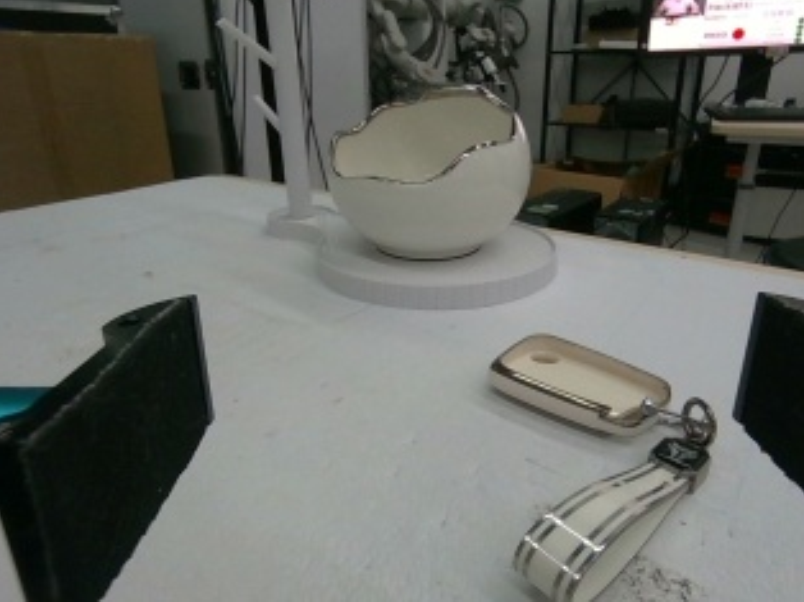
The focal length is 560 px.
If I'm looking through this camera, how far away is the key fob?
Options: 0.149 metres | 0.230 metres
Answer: 0.230 metres
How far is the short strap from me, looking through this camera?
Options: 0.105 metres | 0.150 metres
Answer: 0.150 metres
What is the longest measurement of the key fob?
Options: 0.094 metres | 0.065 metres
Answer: 0.065 metres
